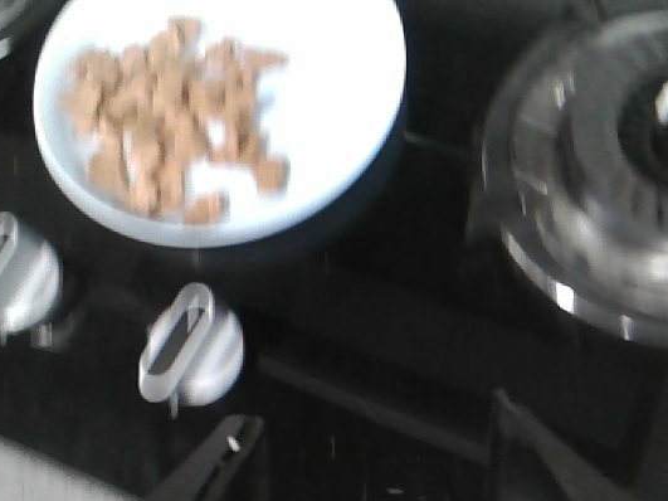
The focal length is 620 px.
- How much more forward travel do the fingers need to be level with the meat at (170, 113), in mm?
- 226 millimeters
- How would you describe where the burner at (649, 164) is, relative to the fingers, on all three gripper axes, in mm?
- 119 millimeters right, 26 millimeters up and 173 millimeters forward
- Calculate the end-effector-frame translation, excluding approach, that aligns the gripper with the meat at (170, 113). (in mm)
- 101 millimeters left and 43 millimeters up
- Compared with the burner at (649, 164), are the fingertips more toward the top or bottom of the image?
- bottom
